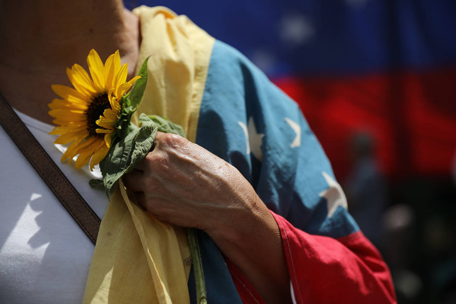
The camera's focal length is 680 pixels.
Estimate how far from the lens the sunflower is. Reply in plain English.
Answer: Approximately 27.5 in.
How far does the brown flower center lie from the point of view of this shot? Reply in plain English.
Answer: I'd estimate 27.4 in.
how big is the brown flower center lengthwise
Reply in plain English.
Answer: I make the brown flower center about 1.8 in.
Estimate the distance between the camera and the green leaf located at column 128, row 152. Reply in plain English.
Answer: I'd say 27.1 in.
